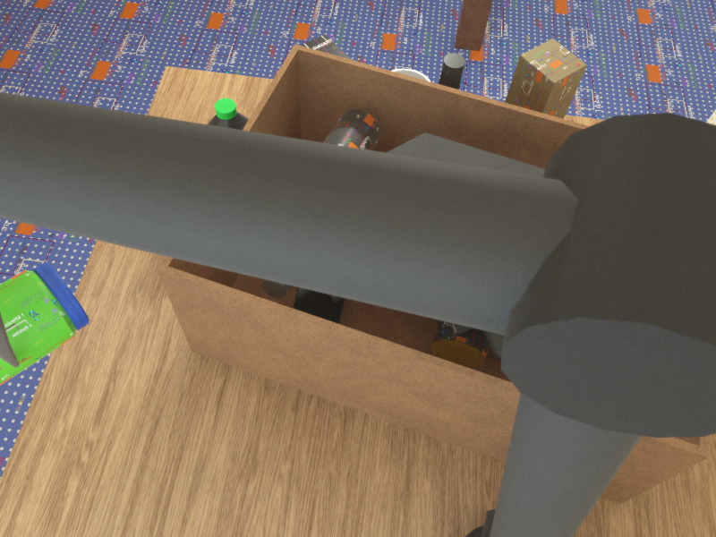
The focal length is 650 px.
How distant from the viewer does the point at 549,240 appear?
0.710ft

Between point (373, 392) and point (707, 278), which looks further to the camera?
point (373, 392)

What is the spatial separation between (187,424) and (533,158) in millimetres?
603

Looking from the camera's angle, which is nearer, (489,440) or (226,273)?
(489,440)

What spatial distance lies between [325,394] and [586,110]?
2.011 m

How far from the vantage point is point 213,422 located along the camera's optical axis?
85.4cm

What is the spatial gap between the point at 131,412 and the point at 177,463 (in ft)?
0.316

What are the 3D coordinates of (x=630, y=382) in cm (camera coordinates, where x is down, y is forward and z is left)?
(3.7, 21.1, -8.9)

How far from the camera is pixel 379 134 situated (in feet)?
3.144

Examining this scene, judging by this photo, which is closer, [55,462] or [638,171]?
[638,171]

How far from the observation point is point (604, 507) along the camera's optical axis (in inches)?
32.29

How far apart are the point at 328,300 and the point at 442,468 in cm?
28.2

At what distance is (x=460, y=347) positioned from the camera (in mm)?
850

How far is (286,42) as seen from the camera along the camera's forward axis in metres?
2.598

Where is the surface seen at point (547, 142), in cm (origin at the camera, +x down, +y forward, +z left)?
(-17.4, 89.7, -26.2)

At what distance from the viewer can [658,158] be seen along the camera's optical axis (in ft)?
0.704

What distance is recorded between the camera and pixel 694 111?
2502 mm

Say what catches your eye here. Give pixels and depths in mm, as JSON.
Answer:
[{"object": "jar", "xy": [38, 316], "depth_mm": 602}]
